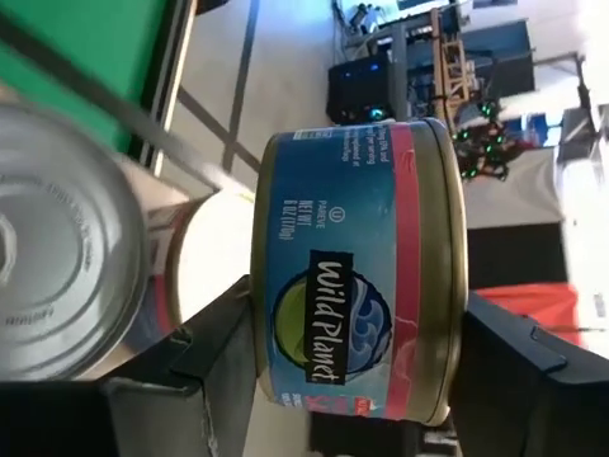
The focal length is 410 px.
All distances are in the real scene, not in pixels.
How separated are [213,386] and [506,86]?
166.45 inches

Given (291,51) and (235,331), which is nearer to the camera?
(235,331)

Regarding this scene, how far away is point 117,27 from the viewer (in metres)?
0.384

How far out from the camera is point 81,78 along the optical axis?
14.1 cm

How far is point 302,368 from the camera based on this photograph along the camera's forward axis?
9.3 cm

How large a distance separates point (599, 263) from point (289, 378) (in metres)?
4.649

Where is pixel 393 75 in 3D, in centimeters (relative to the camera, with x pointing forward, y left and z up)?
(310.3, -67.8, 115.6)

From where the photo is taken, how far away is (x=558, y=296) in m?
3.884

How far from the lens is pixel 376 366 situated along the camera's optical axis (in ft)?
0.296

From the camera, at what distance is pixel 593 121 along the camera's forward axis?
383.1 cm

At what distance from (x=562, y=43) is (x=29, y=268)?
15.428 ft

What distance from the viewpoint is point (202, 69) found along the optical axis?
1795mm

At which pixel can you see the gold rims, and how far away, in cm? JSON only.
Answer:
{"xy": [263, 317], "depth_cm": 9.1}

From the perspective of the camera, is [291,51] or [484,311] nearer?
[484,311]

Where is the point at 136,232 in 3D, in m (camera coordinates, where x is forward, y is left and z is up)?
(0.156, 0.063, -0.002)

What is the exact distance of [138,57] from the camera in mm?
403

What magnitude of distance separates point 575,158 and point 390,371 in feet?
15.474

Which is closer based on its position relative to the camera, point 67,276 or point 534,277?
point 67,276
